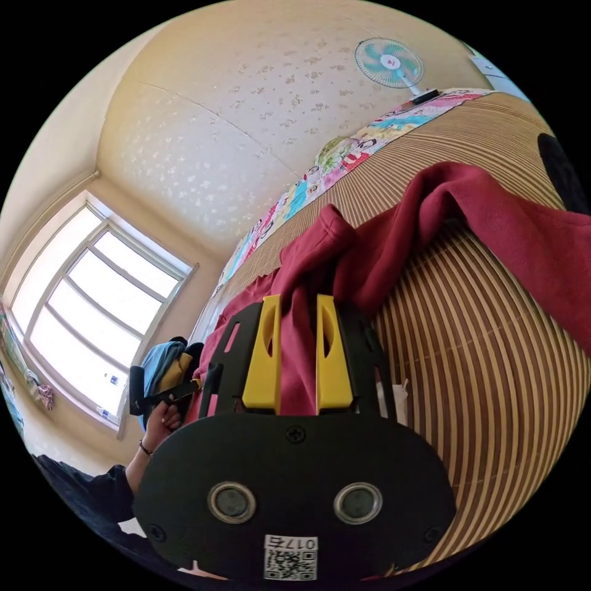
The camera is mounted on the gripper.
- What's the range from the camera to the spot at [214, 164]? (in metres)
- approximately 1.41 m
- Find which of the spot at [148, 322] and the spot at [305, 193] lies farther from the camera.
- the spot at [148, 322]
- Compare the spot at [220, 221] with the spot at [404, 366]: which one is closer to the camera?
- the spot at [404, 366]
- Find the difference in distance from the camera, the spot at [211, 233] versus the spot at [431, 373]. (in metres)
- approximately 2.04 m
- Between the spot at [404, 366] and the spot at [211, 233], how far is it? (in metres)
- approximately 2.60 m
